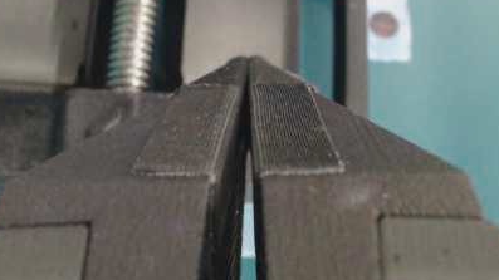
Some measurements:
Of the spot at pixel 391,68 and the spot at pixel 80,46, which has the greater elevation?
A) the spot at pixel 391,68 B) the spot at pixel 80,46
B)

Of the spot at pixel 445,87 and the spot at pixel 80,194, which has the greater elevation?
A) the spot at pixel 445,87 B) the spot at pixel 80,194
B)

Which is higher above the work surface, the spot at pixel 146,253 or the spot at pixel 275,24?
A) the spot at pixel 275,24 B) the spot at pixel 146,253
B)

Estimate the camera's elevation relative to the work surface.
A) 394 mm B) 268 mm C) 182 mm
B)

